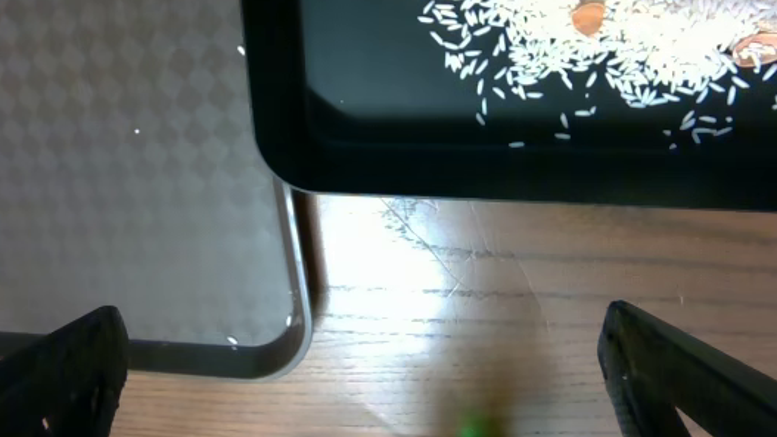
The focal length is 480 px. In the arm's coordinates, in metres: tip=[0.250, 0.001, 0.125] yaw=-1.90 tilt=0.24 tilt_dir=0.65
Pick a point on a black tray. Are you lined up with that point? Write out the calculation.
Black tray: pixel (366, 127)
Where the gripper would land: (411, 172)
Gap right in the picture: about -0.024 m
Gap up in the picture: about 0.014 m
Picture right, in the arm's axes = (cos(yaw), sin(yaw)) = (cos(-1.90), sin(-1.90)) = (-0.323, -0.946)
Picture up, in the arm's axes = (-sin(yaw), cos(yaw)) = (0.946, -0.323)
Move = gap right * picture right + gap up * picture up = -0.024 * (-0.323, -0.946) + 0.014 * (0.946, -0.323) = (0.021, 0.018) m
New position = tip + move = (0.250, 0.001) + (0.021, 0.018) = (0.271, 0.019) m
Length of the move = sqrt(0.021^2 + 0.018^2) = 0.028 m
Lined up (within 0.02 m)? 0.028 >= 0.02, so no
